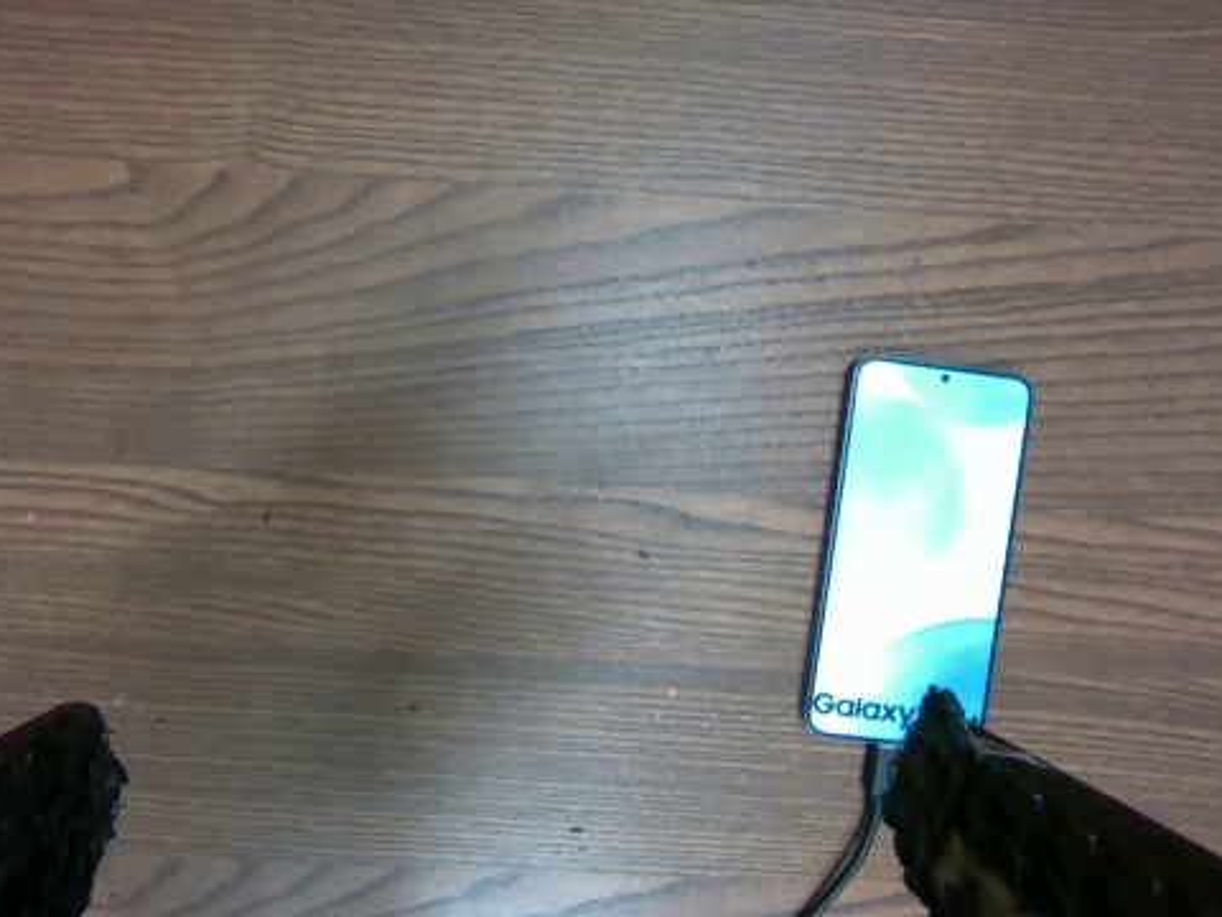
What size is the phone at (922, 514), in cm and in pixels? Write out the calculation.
True size: about 15.6 cm
Edges: (890, 741), (944, 368)
Size in pixels = sqrt((944 - 890)^2 + (741 - 368)^2) = 377 px
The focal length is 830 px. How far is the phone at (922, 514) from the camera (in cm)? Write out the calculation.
Distance from the camera = focal length * true size / size in pixels = 830 * 15.6 / 377 = 34.3 cm
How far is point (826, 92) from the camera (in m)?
0.341
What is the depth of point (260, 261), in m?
0.338
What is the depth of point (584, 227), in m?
0.340
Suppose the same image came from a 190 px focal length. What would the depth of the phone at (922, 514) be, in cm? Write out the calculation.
Distance from the camera = focal length * true size / size in pixels = 190 * 15.6 / 377 = 7.9 cm
